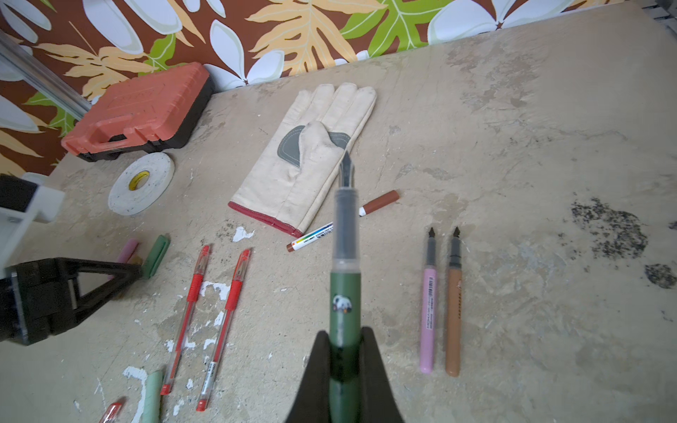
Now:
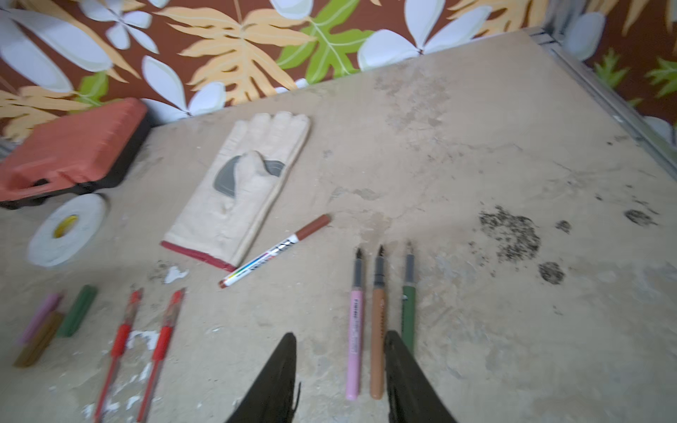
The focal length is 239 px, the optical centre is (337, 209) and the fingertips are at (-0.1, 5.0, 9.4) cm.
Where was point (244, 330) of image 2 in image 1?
[311, 293]
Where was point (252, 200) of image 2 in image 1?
[318, 170]
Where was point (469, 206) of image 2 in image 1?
[559, 195]
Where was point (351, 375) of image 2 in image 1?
[426, 349]
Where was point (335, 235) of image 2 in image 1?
[405, 212]
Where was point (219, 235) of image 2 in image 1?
[286, 201]
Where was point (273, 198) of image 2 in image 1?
[337, 170]
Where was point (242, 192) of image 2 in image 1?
[308, 161]
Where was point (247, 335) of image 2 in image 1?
[315, 298]
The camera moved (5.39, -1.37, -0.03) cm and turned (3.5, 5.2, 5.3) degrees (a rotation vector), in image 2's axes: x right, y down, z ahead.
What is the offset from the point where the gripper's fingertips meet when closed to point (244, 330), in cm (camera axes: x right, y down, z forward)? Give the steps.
Same point in image 1: (311, 293)
Lens distortion: small
Without the rotation = (311, 293) rotated by (-3.5, -5.2, -5.3) degrees = (297, 314)
Parallax in x = 297 - 244 = 53 px
Pixels from centre = 297 - 337 = -40 px
Depth = (focal length * move right - pixels from centre * move ahead) / parallax = (239 * 5.39 - (-40) * (-0.03)) / 53 = (1288.21 - 1.2) / 53 = 1287.01 / 53 = 24.3 cm
Right of the camera: about -9.5 cm
Down from the camera: about 11.5 cm
Offset = (right, down, depth) - fingertips = (-9.5, 11.5, 24.3) - (-0.1, 5.0, 9.4) = (-9.4, 6.5, 14.9) cm
If I closed now, would that point be between the fingertips? no
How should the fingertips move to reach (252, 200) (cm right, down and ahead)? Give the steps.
Same point in image 1: (318, 170)
Lens distortion: small
Without the rotation = (318, 170) rotated by (-3.5, -5.2, -5.3) degrees = (293, 187)
Parallax in x = 293 - 252 = 41 px
Pixels from centre = 293 - 337 = -44 px
Depth = (focal length * move right - pixels from centre * move ahead) / parallax = (239 * 5.39 - (-44) * (-0.03)) / 41 = (1288.21 - 1.32) / 41 = 1286.89 / 41 = 31.4 cm
Right of the camera = (x - centre x) * depth / focal length = (252 - 337) * 31.4 / 239 = -11.2 cm
Down from the camera = (y - centre y) * depth / focal length = (200 - 209) * 31.4 / 239 = -1.2 cm
Offset = (right, down, depth) - fingertips = (-11.2, -1.2, 31.4) - (-0.1, 5.0, 9.4) = (-11.1, -6.2, 22.0) cm
If I closed now, would that point be between the fingertips? no
